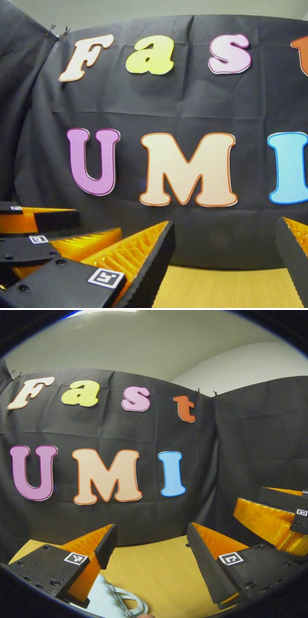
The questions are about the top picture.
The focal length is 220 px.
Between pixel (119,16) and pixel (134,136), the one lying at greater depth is pixel (119,16).
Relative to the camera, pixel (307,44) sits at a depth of 675 millimeters.
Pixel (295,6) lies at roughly 1473 millimeters from the camera.
